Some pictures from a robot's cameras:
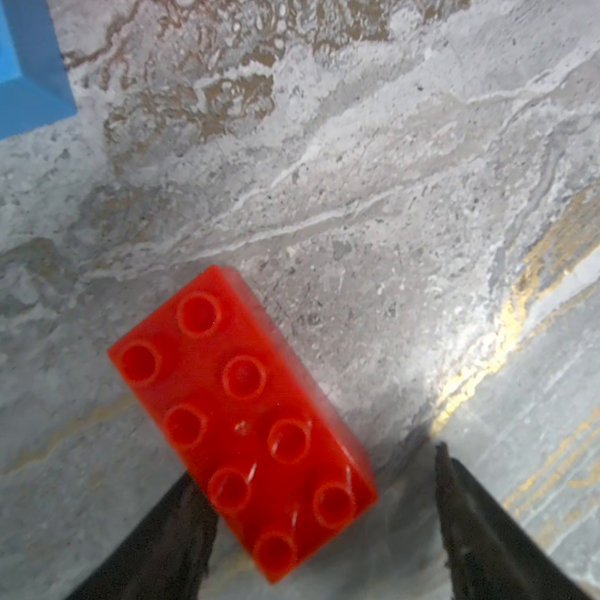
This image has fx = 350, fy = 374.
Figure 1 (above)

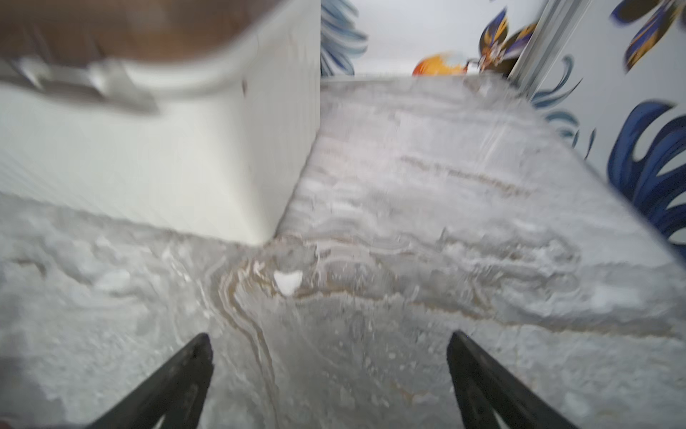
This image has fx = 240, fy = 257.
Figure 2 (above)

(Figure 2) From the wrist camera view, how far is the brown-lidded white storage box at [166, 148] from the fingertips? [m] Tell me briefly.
0.118 m away.
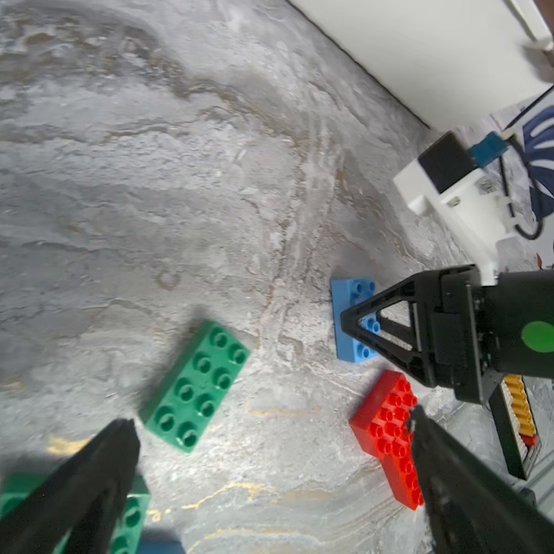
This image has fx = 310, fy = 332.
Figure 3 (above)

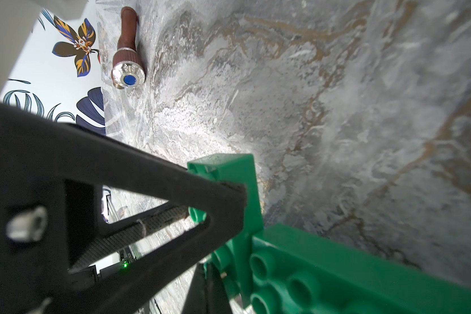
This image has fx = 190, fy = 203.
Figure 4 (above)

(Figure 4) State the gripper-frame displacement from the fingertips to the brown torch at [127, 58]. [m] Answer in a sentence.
Travel 0.095 m to the left, 0.093 m up and 0.183 m forward.
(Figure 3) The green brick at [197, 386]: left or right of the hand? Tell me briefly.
Left.
